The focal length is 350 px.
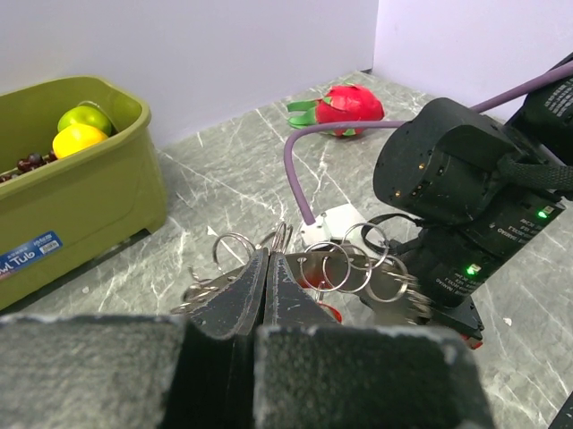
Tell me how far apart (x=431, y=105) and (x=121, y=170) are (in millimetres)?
358

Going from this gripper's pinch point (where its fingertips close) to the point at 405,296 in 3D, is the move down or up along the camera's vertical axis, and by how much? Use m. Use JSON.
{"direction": "down", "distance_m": 0.040}

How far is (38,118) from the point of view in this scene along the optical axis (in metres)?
0.553

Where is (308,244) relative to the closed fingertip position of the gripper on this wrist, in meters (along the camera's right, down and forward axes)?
(0.024, 0.004, 0.120)

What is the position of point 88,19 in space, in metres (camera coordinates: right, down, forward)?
(-0.302, -0.304, 0.532)

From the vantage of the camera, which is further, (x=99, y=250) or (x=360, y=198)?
(x=360, y=198)

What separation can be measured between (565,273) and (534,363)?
13.9 cm

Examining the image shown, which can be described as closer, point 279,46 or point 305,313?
point 305,313

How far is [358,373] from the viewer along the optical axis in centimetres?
3.1

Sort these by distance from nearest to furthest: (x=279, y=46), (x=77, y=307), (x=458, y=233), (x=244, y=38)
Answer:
(x=458, y=233) → (x=77, y=307) → (x=244, y=38) → (x=279, y=46)

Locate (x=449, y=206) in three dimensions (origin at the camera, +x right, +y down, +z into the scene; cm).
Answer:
(9.9, -0.6, 20.9)

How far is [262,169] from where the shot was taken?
0.619 m

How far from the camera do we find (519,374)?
0.333 m

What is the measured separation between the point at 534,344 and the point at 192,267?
396 millimetres

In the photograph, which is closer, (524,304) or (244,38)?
(524,304)

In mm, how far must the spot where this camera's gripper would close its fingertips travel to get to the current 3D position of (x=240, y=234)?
352

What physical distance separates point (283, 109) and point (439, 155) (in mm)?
634

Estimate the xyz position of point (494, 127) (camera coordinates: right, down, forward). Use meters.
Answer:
(0.128, -0.055, 0.212)

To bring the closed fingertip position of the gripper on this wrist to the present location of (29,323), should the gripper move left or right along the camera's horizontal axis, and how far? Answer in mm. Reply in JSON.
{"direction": "left", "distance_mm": 19}

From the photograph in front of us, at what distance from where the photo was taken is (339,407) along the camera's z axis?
29 millimetres

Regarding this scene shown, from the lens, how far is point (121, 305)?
1.398 feet

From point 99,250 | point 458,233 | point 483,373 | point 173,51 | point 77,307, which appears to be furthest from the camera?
point 173,51

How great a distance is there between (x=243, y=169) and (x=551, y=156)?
476 mm

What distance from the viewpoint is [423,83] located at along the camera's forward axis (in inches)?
33.19

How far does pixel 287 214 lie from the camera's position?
1.730 ft

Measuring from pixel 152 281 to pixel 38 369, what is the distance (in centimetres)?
45.0

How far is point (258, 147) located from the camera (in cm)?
67.4
